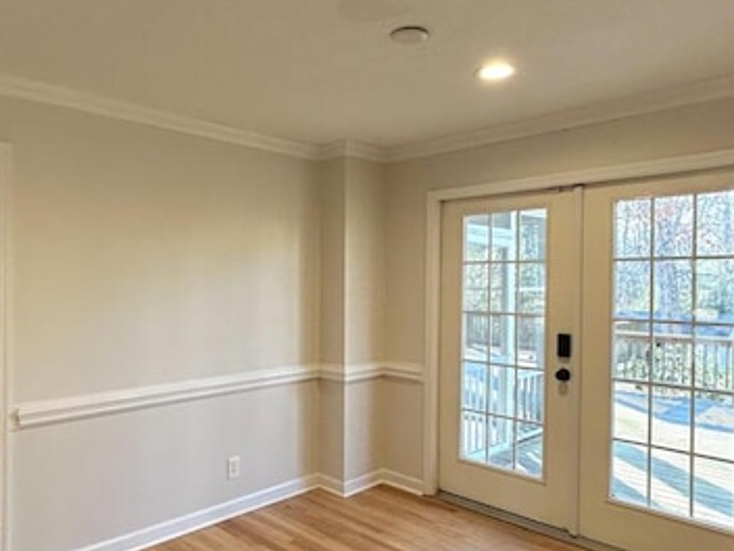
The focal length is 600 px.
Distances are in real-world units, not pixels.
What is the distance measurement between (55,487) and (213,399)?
0.99m

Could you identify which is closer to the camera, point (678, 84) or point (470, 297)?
point (678, 84)

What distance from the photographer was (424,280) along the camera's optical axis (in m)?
4.09

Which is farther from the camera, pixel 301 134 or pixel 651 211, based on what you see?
pixel 301 134

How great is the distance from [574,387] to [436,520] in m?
1.14

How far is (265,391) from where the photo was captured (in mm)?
3828

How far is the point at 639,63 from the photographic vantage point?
8.85 feet

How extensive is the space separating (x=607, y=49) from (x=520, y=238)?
1375mm

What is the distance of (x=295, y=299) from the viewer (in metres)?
4.03

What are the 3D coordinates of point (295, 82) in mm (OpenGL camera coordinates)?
(-348, 901, -2796)

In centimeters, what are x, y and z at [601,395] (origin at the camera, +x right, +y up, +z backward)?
(124, -65, -335)

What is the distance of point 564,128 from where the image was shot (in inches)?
137

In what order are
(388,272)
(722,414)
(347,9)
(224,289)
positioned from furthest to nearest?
(388,272)
(224,289)
(722,414)
(347,9)

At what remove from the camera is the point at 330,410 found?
4.11 m

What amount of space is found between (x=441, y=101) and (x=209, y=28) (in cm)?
138

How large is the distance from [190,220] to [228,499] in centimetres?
171

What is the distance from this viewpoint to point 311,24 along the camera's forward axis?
216cm

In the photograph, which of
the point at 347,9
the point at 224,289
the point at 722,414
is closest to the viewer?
the point at 347,9

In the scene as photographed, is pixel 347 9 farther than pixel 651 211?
No

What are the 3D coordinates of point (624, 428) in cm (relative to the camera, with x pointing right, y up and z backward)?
(134, -81, -329)

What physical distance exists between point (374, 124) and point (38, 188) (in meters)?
1.88

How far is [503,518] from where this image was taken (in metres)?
3.70

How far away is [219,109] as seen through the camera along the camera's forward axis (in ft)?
10.5
